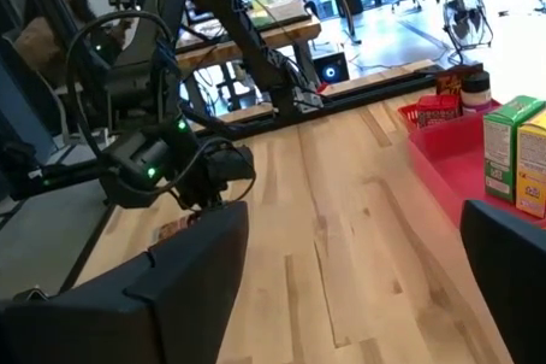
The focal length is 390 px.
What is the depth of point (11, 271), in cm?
208.8
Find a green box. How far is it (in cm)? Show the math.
Location: (510, 115)
Opposite edges: (488, 192), (519, 96)
Apparent size = sqrt((519 - 488)**2 + (192 - 96)**2) = 101 px
Real size ~ 13.4 cm
Distance = focal length * real size / apparent size = 390 * 13.4 / 101 = 51.7 cm
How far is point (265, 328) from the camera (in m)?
0.438
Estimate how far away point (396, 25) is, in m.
4.260
